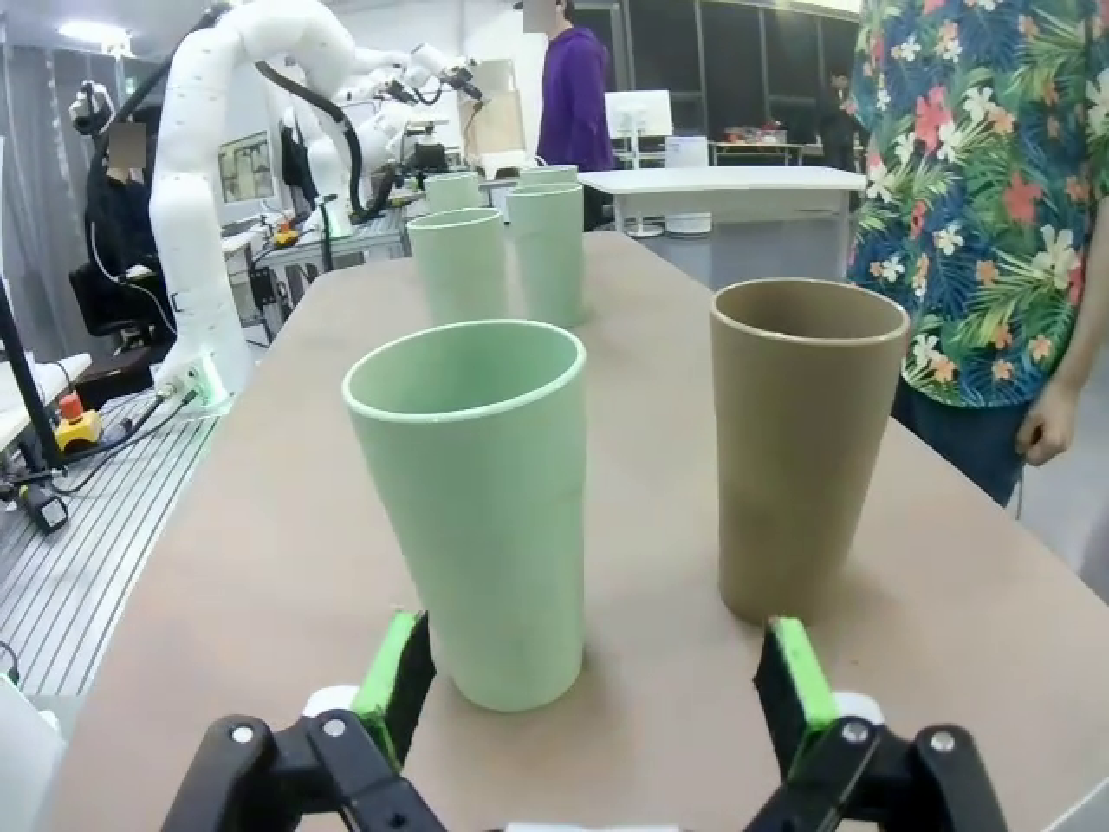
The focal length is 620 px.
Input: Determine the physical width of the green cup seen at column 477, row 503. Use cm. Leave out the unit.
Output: 7.3
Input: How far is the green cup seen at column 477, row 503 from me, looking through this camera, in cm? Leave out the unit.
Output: 20.1
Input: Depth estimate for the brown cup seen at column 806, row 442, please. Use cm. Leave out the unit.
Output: 23.6
